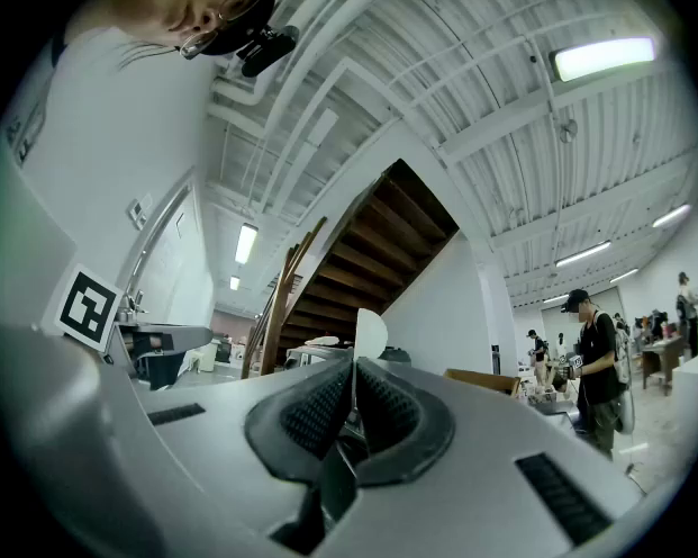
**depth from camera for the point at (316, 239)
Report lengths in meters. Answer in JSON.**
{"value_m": 1.935}

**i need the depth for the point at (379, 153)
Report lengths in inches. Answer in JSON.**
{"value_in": 42.6}

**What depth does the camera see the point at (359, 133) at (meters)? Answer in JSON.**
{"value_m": 1.142}

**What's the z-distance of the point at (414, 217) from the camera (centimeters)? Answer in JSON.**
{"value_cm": 169.0}

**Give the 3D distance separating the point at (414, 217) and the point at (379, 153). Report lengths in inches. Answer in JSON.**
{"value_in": 32.4}

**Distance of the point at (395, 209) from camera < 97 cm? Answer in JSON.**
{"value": false}

